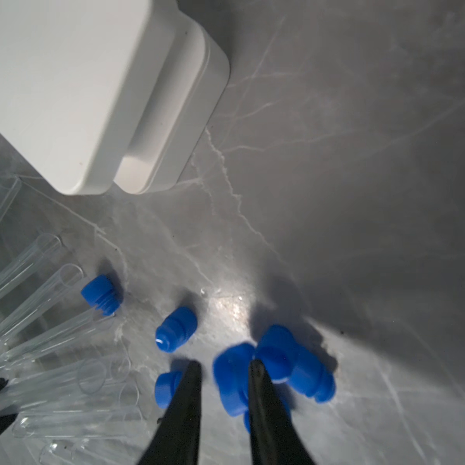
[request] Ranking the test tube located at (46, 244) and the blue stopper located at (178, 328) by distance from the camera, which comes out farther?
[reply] the test tube
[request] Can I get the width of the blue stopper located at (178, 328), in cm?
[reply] 1.5 centimeters
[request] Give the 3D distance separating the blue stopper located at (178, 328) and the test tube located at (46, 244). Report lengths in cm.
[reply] 11.8 centimeters
